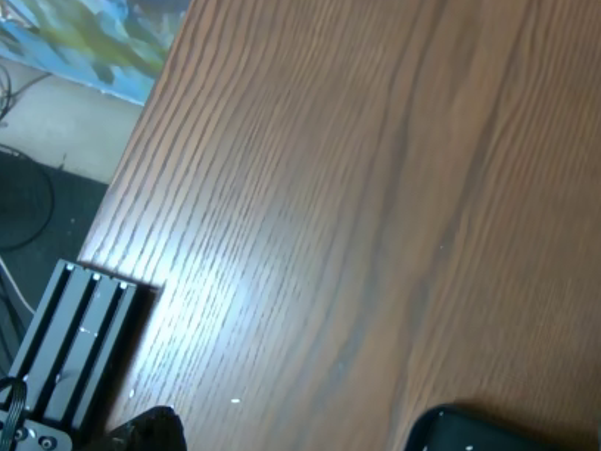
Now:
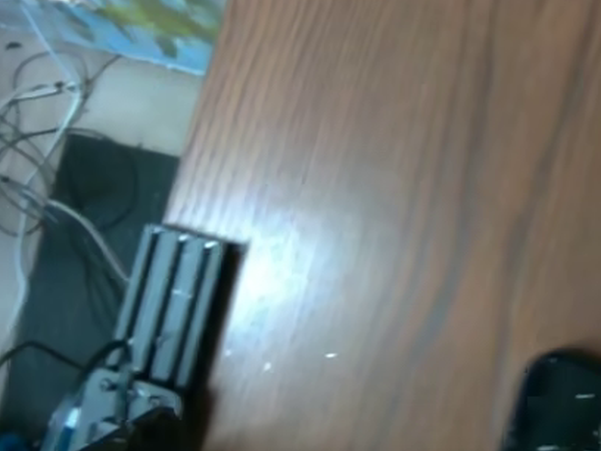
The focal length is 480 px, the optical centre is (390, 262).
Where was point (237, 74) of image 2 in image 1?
[170, 123]
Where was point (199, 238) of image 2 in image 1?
[114, 278]
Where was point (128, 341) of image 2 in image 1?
[23, 377]
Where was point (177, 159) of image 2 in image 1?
[101, 189]
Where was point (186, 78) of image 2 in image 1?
[121, 105]
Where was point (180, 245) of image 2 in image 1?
[93, 283]
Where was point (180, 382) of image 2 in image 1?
[75, 423]
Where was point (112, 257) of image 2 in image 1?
[14, 281]
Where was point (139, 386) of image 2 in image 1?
[29, 426]
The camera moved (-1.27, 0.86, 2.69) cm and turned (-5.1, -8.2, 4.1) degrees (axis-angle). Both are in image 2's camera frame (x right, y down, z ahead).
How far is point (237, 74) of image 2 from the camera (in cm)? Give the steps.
Same point in image 1: (170, 123)
Lens distortion: small
Without the rotation = (170, 123) rotated by (5.1, 8.2, -4.1) degrees = (233, 98)
Disparity in y = 98 − 74 = 24 px
Pixels from centre = 98 − 262 = -164 px
Depth = (focal length × move down − pixels from centre × move ahead) / disparity = (480 × 0.86 − (-164) × 2.69) / 24 = (412.8 − (-441.16)) / 24 = 853.96 / 24 = 35.6 cm
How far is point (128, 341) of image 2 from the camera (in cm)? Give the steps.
Same point in image 1: (23, 377)
Lens distortion: small
Without the rotation = (23, 377) rotated by (5.1, 8.2, -4.1) degrees = (133, 345)
Disparity in x = 133 − 128 = 5 px, too small to triangulate
Depth ≈ 33.2 cm
